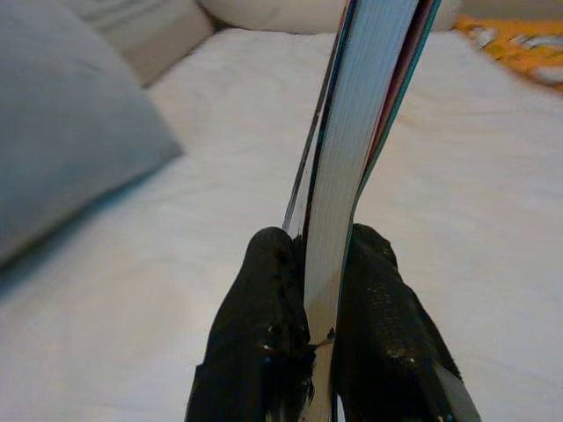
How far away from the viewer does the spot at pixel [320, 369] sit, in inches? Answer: Estimated at 2.7 inches.
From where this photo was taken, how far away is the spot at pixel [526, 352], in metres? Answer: Around 0.270 metres.
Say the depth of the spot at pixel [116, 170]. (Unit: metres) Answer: Roughly 0.365 metres from the viewpoint.
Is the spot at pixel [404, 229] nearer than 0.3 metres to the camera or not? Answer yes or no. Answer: No.
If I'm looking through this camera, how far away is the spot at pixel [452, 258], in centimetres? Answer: It's about 34.3 centimetres away.
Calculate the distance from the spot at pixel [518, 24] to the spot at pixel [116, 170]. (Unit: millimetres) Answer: The distance is about 1126 millimetres.
